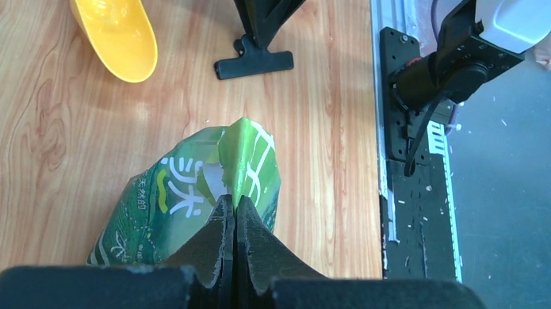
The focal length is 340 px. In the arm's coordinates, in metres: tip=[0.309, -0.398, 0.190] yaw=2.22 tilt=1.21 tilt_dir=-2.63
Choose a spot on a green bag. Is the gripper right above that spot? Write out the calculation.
Green bag: pixel (221, 163)
Spot straight below the gripper: (166, 236)
Gap right in the picture ~ -0.006 m, after correcting for the viewing angle (in raw pixels, the point is right of the landing spot)
Gap up in the picture ~ 0.018 m
Picture right, in the arm's axes = (cos(yaw), sin(yaw)) = (cos(2.22), sin(2.22)) = (-0.605, 0.797)
Picture up, in the arm's axes = (-sin(yaw), cos(yaw)) = (-0.797, -0.605)
Move = gap right * picture right + gap up * picture up = -0.006 * (-0.605, 0.797) + 0.018 * (-0.797, -0.605) = (-0.011, -0.016) m
New position = tip + move = (0.309, -0.398) + (-0.011, -0.016) = (0.298, -0.414) m
Distance to move = sqrt((-0.011)**2 + (-0.016)**2) = 0.019 m
Lined up (within 0.02 m)? 0.019 < 0.02, so yes
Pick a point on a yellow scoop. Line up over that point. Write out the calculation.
Yellow scoop: pixel (107, 9)
Spot straight below the gripper: (166, 236)
Gap right in the picture ~ -0.075 m
Gap up in the picture ~ 0.204 m
Picture right, in the arm's axes = (cos(yaw), sin(yaw)) = (cos(2.22), sin(2.22)) = (-0.605, 0.797)
Picture up, in the arm's axes = (-sin(yaw), cos(yaw)) = (-0.797, -0.605)
Move = gap right * picture right + gap up * picture up = -0.075 * (-0.605, 0.797) + 0.204 * (-0.797, -0.605) = (-0.117, -0.183) m
New position = tip + move = (0.309, -0.398) + (-0.117, -0.183) = (0.192, -0.581) m
Distance to move = sqrt((-0.117)**2 + (-0.183)**2) = 0.217 m
Lined up before moving (within 0.02 m)? 0.217 >= 0.02, so no
